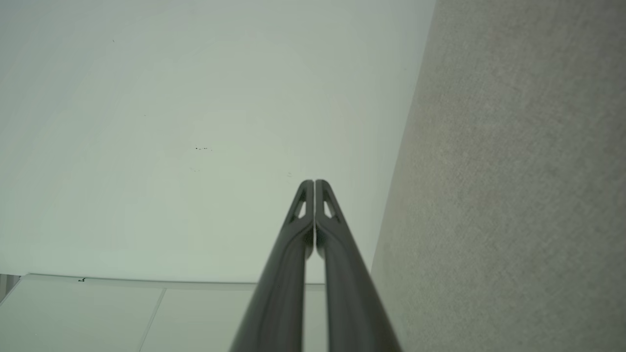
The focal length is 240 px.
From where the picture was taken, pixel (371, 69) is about 55.1 cm away.
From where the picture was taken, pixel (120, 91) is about 58.4 cm away.
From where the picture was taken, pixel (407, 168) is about 37.3 cm away.
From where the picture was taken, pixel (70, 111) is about 59.0 cm away.
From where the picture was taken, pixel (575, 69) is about 12.1 cm away.
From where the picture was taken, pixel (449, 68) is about 25.2 cm away.
